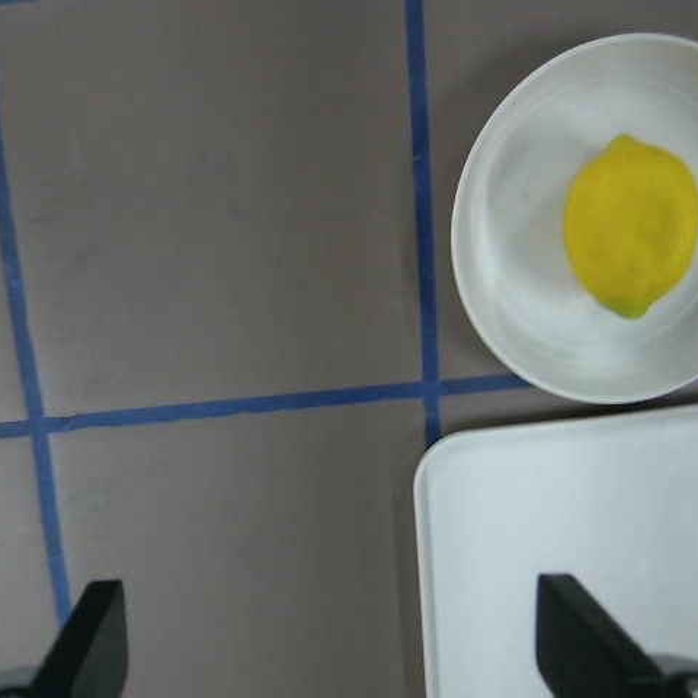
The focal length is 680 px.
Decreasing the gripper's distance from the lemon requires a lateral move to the right.
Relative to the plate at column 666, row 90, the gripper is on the left.
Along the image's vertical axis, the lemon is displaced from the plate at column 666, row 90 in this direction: down.
